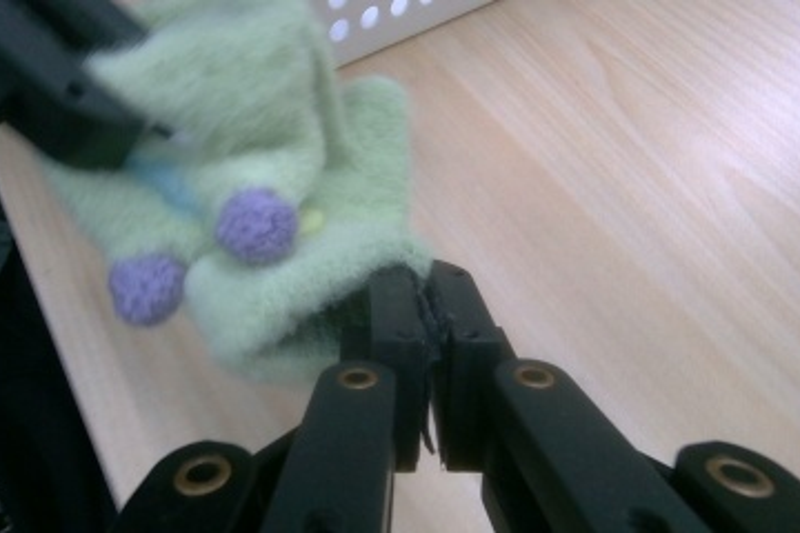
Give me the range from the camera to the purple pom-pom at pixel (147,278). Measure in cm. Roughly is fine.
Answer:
Its depth is about 10 cm.
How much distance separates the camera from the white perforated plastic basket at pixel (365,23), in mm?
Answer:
203 mm from the camera.
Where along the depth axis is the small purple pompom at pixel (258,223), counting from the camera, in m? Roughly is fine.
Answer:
That's 0.10 m.
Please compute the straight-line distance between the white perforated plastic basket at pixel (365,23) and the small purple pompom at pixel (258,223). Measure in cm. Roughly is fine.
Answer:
Best guess: 14 cm.
